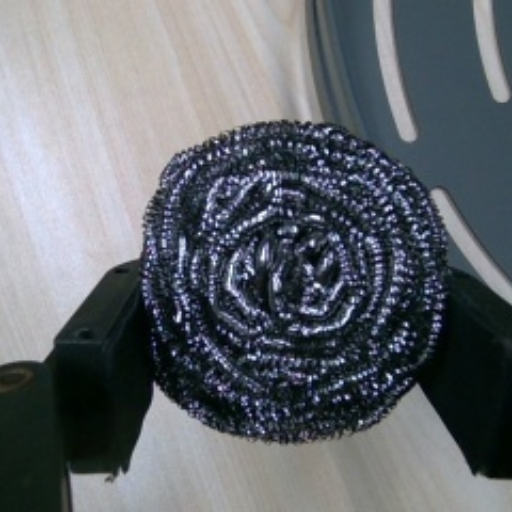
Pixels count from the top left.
Prompt: Before I do anything, I need to know how wide the round steel-wool scourer at 293,257 is. A rough figure will do. Spell it out.
Response: two inches

Prompt: Guess how far the round steel-wool scourer at 293,257 is from the lens. A rough figure will do. Spell it out.
Response: three inches

